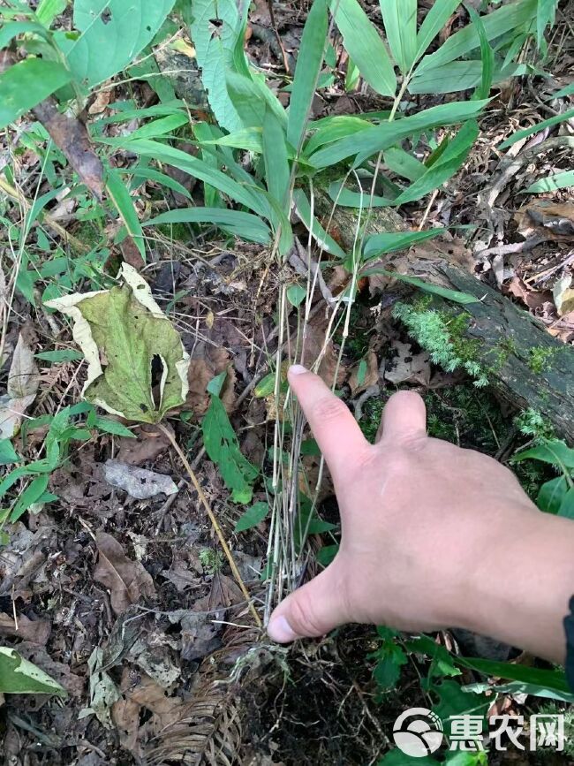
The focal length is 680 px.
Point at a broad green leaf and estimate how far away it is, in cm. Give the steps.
Pixel: (396, 131)
Endpoints: (310, 161), (487, 101)
Size in the image = √((487 - 310)² + (161 - 101)²) = 187 px
Real size ≈ 11.5 cm
Depth = focal length · real size / size in the image = 680 · 11.5 / 187 = 41.8 cm
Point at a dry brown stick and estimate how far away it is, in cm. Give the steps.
Pixel: (213, 522)
Endpoints: (160, 423), (262, 626)
Size in the image = √((262 - 160)² + (626 - 423)²) = 227 px
Real size ≈ 16.2 cm
Depth = focal length · real size / size in the image = 680 · 16.2 / 227 = 48.5 cm
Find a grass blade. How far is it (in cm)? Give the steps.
Pixel: (220, 220)
Endpoints: (146, 221), (269, 230)
Size in the image = √((269 - 146)² + (230 - 221)²) = 123 px
Real size ≈ 8.4 cm
Depth = focal length · real size / size in the image = 680 · 8.4 / 123 = 46.4 cm
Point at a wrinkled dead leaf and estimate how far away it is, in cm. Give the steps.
Pixel: (127, 350)
Endpoints: (99, 291), (161, 419)
Size in the image = √((161 - 99)² + (419 - 291)²) = 142 px
Real size ≈ 10.3 cm
Depth = focal length · real size / size in the image = 680 · 10.3 / 142 = 49.3 cm
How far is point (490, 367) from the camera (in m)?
0.46
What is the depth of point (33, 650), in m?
0.50
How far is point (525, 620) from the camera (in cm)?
30.8
